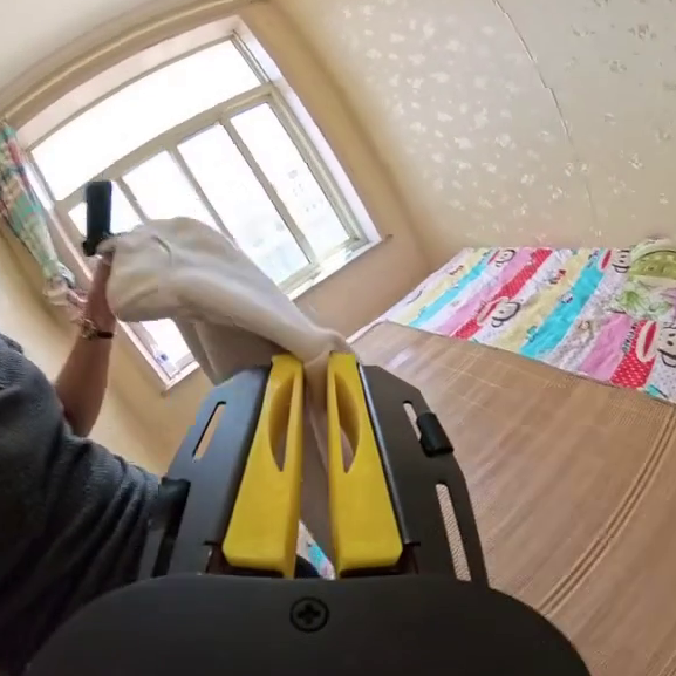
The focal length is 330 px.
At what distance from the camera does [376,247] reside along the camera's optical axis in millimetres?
2664

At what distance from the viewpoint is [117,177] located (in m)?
2.006

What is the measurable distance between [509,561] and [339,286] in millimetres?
2220

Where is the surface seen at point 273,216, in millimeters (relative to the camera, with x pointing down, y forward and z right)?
(-1006, 2589, -514)

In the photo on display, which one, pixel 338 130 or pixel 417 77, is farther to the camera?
pixel 338 130

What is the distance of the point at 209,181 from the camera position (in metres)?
2.351

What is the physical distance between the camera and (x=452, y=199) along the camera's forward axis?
2.181m

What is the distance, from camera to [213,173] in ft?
7.719

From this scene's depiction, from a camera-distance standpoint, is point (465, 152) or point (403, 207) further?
point (403, 207)

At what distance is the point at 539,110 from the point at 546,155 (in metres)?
0.232

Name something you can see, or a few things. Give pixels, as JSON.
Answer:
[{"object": "bed", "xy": [637, 512]}]

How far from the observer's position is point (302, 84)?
2.259 m

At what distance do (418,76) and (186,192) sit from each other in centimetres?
185.2

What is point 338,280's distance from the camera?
2562 millimetres

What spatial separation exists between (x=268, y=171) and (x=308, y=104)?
2.126ft

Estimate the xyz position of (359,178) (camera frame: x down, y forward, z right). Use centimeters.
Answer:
(-130.1, 254.9, 18.9)

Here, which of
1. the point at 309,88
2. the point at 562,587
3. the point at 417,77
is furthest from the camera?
the point at 309,88

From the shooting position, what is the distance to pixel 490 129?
1543mm
